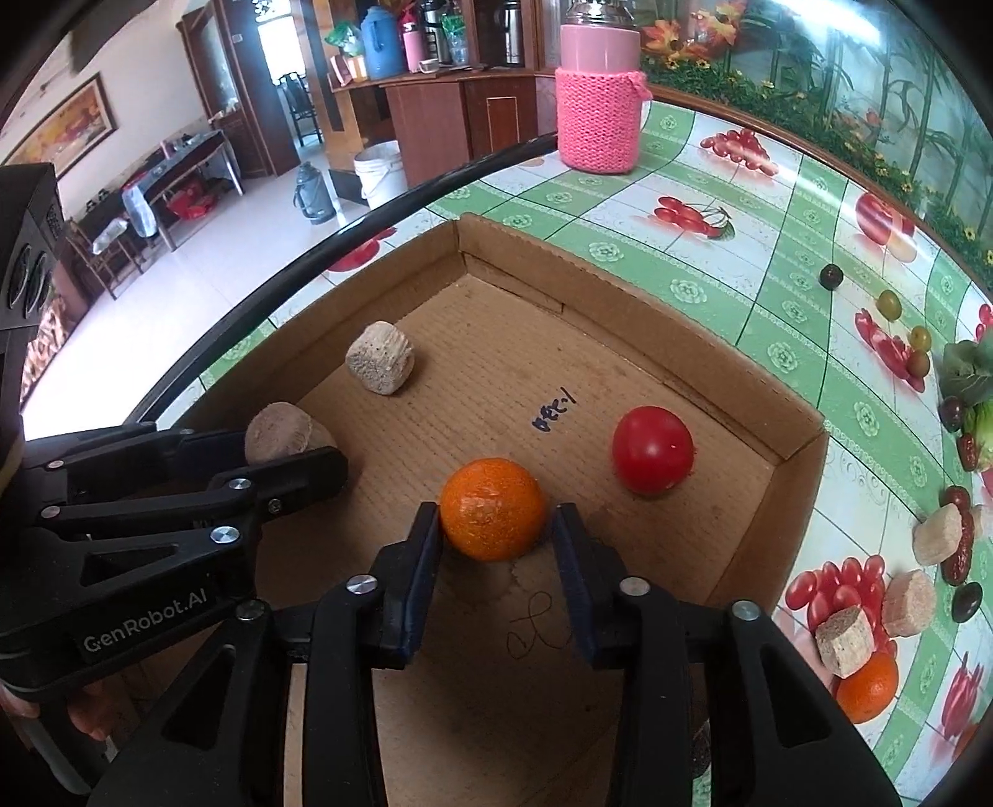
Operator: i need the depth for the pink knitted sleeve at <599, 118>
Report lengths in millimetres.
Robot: 235 millimetres
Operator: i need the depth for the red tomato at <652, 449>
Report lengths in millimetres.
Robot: 115 millimetres
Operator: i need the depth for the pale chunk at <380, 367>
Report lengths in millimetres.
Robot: 148 millimetres
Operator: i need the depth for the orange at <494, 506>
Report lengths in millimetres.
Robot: 106 millimetres
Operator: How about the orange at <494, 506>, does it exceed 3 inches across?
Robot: no
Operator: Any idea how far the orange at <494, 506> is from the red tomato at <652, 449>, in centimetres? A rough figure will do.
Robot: 5 centimetres
